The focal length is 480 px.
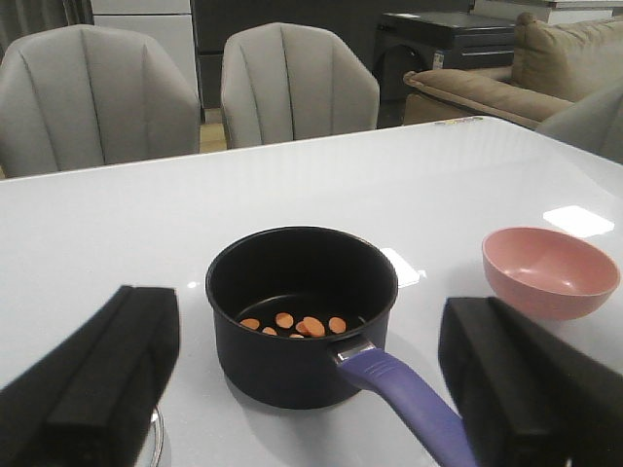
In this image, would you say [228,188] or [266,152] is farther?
[266,152]

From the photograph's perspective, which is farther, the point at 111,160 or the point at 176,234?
the point at 111,160

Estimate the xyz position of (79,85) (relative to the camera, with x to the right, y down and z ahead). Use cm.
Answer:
(-58.6, -31.9, 121.0)

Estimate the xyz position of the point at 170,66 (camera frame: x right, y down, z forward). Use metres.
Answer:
(-0.366, -0.377, 1.244)

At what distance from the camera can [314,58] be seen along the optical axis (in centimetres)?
139.5

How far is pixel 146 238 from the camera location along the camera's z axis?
0.635m

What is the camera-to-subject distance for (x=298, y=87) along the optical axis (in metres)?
1.407

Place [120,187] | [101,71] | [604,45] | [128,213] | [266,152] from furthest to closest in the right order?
1. [604,45]
2. [101,71]
3. [266,152]
4. [120,187]
5. [128,213]

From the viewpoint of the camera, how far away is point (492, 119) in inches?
44.97

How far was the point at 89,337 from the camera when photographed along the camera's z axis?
0.088m

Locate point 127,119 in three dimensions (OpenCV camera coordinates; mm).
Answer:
(-486, -243, 1259)

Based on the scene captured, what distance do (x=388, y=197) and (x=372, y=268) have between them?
1.038 feet

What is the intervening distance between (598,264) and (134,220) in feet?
1.913

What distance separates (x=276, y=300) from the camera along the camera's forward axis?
0.520 m

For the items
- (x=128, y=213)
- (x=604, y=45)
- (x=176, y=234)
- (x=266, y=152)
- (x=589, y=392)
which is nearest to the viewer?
(x=589, y=392)

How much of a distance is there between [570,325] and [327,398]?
11.14 inches

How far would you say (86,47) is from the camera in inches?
47.81

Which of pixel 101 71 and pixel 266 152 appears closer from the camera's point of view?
pixel 266 152

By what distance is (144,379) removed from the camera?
87mm

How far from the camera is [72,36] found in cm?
119.6

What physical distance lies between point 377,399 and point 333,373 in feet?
0.211

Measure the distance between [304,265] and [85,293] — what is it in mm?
246

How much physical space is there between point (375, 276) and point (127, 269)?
304 millimetres
